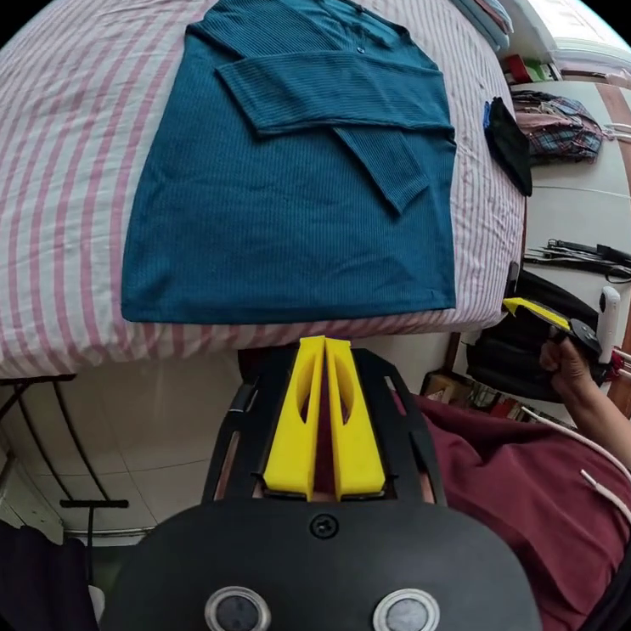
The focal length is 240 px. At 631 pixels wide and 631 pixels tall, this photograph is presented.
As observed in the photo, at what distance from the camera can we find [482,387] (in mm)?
1626

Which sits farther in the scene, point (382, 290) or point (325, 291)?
point (382, 290)

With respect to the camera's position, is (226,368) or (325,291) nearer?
(325,291)

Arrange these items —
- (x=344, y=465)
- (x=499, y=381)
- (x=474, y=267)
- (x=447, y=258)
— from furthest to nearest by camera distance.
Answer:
(x=499, y=381), (x=474, y=267), (x=447, y=258), (x=344, y=465)

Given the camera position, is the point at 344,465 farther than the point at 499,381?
No

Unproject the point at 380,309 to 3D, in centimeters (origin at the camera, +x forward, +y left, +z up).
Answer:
(38.5, -10.8, 1.1)

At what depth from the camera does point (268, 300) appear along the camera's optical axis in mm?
296

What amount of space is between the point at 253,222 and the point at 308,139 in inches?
5.86

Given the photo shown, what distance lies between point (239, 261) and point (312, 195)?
13.7 centimetres

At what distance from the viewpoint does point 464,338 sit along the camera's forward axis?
1.589 meters

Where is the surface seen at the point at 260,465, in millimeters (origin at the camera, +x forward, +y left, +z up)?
(61, 17, -44)

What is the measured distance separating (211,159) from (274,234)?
123 mm

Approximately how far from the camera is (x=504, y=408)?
1439mm

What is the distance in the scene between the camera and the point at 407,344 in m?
1.484

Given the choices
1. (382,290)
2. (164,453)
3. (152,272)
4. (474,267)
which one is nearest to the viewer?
(152,272)

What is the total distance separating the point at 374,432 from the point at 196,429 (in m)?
1.061

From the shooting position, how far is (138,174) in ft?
0.656

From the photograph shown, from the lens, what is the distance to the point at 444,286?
0.472 m

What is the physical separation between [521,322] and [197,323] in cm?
162.5

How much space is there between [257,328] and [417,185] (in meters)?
0.388

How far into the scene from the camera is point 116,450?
0.694 meters

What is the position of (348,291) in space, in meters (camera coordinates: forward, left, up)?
(0.351, -0.049, 0.036)

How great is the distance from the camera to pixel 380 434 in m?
0.070
